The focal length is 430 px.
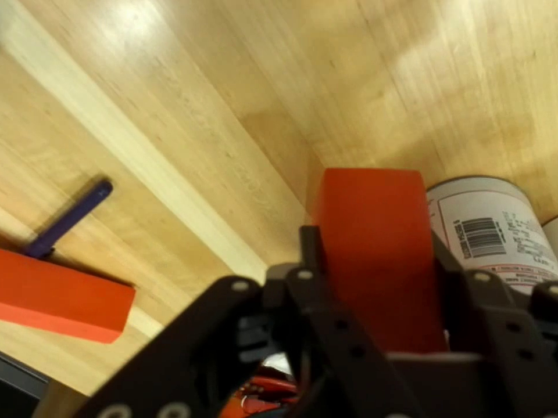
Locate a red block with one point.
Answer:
[385, 284]

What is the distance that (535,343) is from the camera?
8.9 cm

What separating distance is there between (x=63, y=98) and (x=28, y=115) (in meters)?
0.027

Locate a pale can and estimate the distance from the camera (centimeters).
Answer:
(492, 229), 20.6 centimeters

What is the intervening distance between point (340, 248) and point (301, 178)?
0.107 meters

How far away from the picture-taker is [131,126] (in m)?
0.234

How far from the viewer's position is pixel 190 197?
26.7 cm

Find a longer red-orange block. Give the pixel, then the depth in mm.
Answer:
(25, 284), 292 mm

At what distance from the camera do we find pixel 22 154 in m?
0.257

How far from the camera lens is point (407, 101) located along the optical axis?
0.205m

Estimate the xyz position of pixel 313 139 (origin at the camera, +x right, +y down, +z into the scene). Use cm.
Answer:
(1.8, -3.7, 22.6)

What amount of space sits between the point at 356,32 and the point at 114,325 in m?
0.255

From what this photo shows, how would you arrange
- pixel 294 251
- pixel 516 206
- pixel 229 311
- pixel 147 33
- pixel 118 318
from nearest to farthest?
pixel 229 311
pixel 147 33
pixel 516 206
pixel 294 251
pixel 118 318

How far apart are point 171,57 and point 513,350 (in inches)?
7.20

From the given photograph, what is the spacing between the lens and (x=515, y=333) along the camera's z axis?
0.092 meters

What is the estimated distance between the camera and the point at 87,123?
0.771ft

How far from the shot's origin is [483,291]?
0.385 ft

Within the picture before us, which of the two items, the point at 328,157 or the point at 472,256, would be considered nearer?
the point at 472,256

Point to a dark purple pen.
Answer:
(71, 218)

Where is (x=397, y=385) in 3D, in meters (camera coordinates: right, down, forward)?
(0.021, 0.031, 0.074)

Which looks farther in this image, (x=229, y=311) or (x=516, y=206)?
(x=516, y=206)
